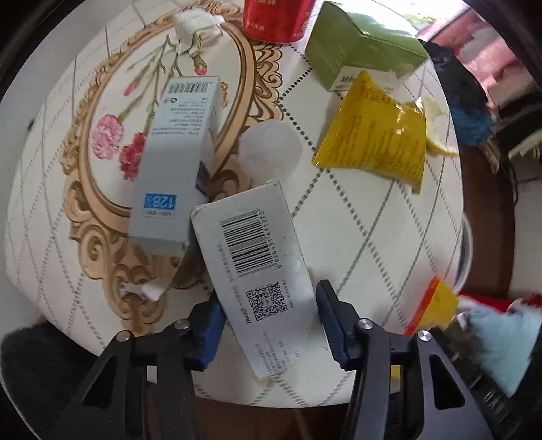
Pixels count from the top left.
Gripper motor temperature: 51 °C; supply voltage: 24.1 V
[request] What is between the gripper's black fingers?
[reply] A white box with a barcode
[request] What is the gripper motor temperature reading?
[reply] The gripper motor temperature is 51 °C.
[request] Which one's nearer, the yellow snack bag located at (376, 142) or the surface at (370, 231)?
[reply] The yellow snack bag located at (376, 142).
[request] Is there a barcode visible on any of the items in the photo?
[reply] Yes, a barcode is visible.
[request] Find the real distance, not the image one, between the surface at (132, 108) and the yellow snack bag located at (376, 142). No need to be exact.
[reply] 17 cm.
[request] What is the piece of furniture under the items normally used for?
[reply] Putting things on
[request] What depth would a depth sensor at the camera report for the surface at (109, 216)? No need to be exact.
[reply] 10 cm.
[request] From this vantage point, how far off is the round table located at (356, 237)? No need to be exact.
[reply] 12 cm.
